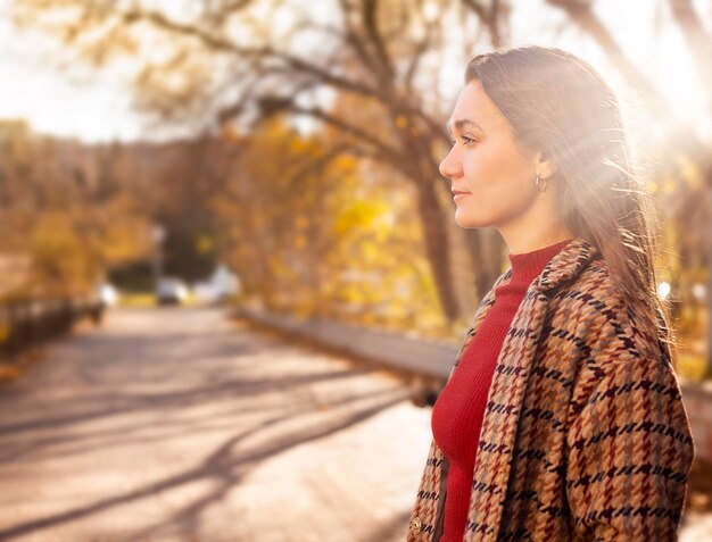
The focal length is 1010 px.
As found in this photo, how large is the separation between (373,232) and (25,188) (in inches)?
1931

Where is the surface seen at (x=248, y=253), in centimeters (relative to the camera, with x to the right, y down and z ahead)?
(-447, -71, 4184)

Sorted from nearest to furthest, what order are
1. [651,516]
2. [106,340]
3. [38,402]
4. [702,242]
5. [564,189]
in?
[651,516] < [564,189] < [38,402] < [702,242] < [106,340]

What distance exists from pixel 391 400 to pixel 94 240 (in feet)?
198

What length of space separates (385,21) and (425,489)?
66.2ft

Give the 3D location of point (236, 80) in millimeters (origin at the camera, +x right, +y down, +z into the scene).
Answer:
(-2522, -4015, 21125)

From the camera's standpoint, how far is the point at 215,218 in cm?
5103

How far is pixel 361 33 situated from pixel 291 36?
151 centimetres

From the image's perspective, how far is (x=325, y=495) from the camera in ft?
26.9

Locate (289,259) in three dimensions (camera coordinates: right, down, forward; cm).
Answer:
(-205, -35, 3103)

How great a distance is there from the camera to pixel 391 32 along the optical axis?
21.3m

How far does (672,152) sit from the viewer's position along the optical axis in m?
12.8

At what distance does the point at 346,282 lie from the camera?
88.0ft

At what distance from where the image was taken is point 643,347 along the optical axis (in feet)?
5.90

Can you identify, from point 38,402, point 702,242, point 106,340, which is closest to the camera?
point 38,402

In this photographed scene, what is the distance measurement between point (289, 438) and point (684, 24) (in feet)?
19.6

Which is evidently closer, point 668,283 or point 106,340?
point 668,283

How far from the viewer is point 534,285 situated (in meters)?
1.96

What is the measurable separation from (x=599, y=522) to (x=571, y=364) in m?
0.28

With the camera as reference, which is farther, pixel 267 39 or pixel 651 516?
pixel 267 39

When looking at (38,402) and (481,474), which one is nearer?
(481,474)

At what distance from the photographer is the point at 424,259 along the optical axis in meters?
26.7

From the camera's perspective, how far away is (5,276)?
33.6 meters
